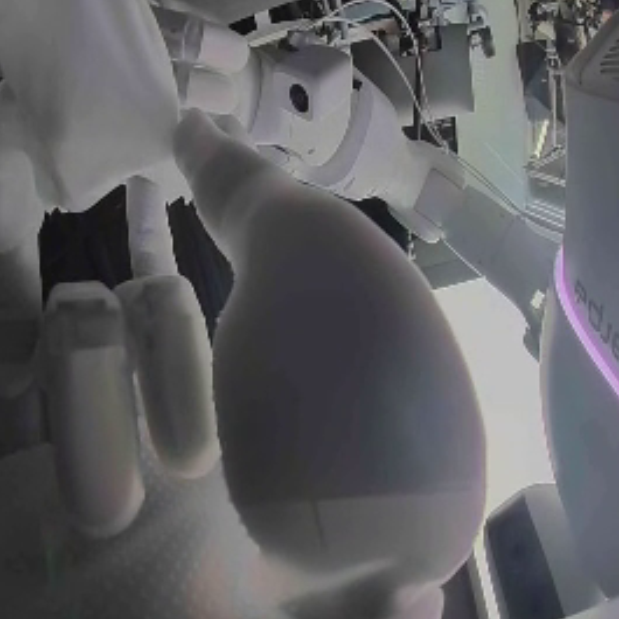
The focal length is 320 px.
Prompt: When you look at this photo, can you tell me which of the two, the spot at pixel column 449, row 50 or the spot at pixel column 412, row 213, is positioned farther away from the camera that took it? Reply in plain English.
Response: Depth comparison of the spot at pixel column 449, row 50 and the spot at pixel column 412, row 213: the farther is the spot at pixel column 449, row 50.

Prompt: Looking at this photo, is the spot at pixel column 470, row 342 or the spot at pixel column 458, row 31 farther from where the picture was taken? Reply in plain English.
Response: Of the spot at pixel column 470, row 342 and the spot at pixel column 458, row 31, the more remote from the camera is the spot at pixel column 470, row 342.

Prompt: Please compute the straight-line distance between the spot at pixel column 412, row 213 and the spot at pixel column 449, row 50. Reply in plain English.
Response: The distance of the spot at pixel column 412, row 213 from the spot at pixel column 449, row 50 is about 48.1 inches.

